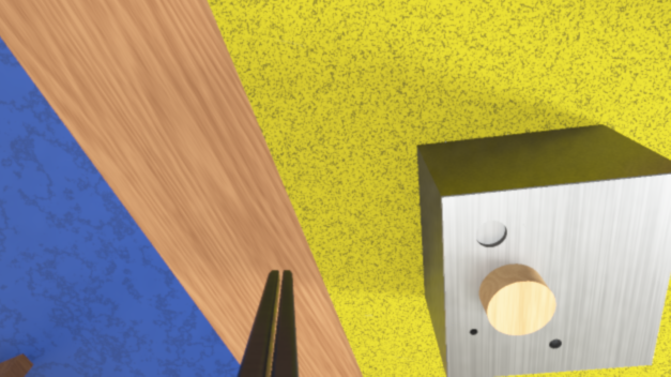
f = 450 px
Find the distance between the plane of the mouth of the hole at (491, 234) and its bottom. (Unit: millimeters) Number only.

3

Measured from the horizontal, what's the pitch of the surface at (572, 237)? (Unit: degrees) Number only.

0

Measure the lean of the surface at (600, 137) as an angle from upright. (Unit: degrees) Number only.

0

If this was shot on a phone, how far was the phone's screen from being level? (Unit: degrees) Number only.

24

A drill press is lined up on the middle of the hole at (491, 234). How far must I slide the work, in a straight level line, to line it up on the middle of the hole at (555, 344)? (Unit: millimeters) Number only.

83

